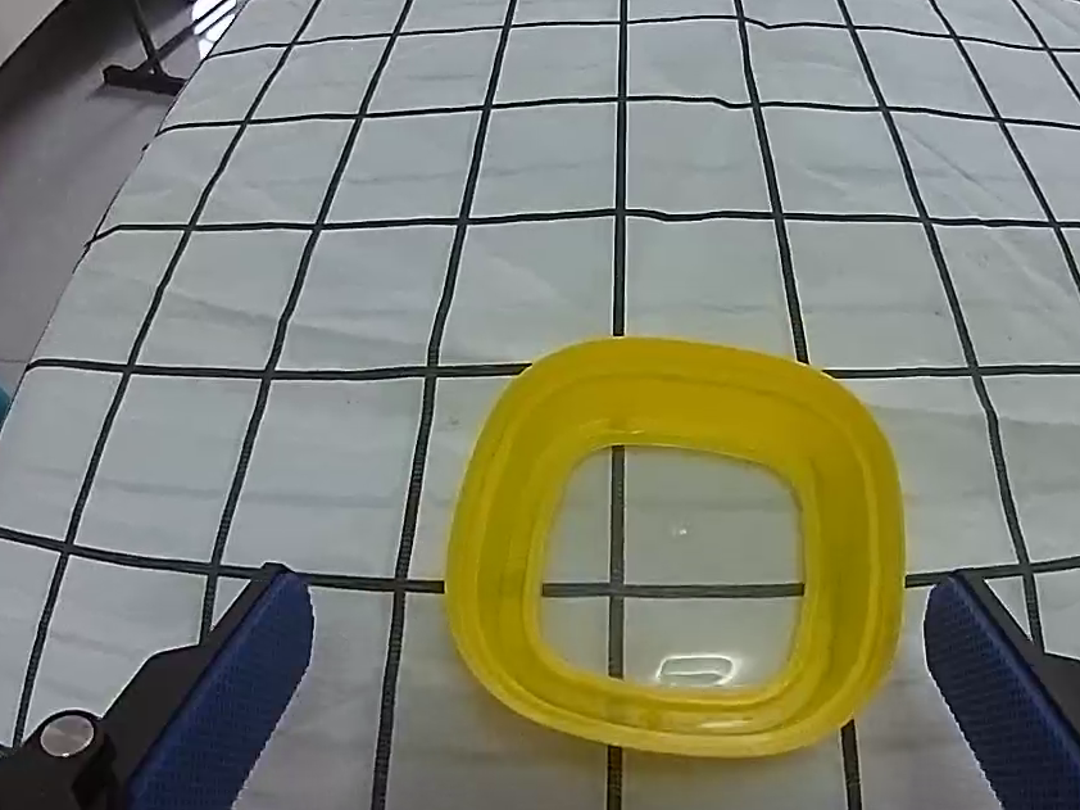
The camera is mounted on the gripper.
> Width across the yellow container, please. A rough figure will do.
7 cm
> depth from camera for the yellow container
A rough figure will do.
14 cm
